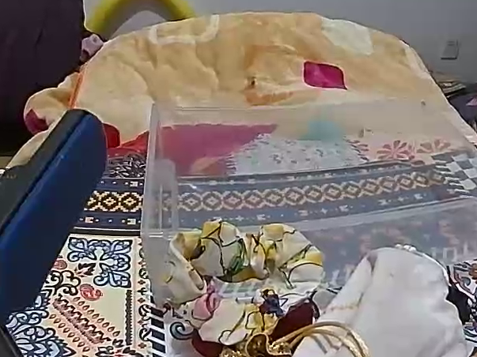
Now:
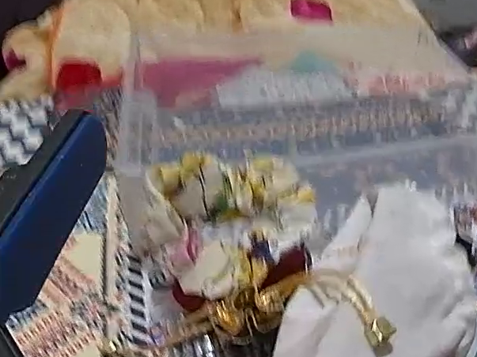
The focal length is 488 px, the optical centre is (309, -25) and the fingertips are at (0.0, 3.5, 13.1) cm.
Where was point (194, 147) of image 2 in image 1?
[212, 212]
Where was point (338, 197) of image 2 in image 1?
[346, 258]
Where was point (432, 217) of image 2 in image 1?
[427, 277]
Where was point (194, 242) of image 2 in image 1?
[213, 298]
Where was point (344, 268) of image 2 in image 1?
[344, 320]
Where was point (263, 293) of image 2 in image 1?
[273, 342]
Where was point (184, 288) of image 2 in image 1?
[202, 337]
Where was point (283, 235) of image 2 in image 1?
[292, 292]
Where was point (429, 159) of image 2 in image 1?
[431, 222]
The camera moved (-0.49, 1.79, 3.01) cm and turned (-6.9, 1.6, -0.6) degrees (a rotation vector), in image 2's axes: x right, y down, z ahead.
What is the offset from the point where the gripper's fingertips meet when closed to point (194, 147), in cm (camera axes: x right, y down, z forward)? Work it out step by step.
Same point in image 1: (212, 212)
Lens distortion: too large to triangulate
Depth by eye ~ 36.0 cm
Right of the camera ~ -9.0 cm
Down from the camera ~ 13.6 cm
From the fingertips = (right, down, depth) - fingertips = (-9.0, 13.6, 36.0) - (0.0, 3.5, 13.1) = (-9.0, 10.1, 22.9) cm
Is that point where the fingertips would close? no
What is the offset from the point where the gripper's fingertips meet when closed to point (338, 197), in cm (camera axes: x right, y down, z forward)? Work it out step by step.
Same point in image 1: (346, 258)
Lens distortion: too large to triangulate
Depth by eye ~ 27.9 cm
Right of the camera ~ 1.8 cm
Down from the camera ~ 13.7 cm
From the fingertips = (right, down, depth) - fingertips = (1.8, 13.7, 27.9) - (0.0, 3.5, 13.1) = (1.8, 10.2, 14.8) cm
Is that point where the fingertips would close? no
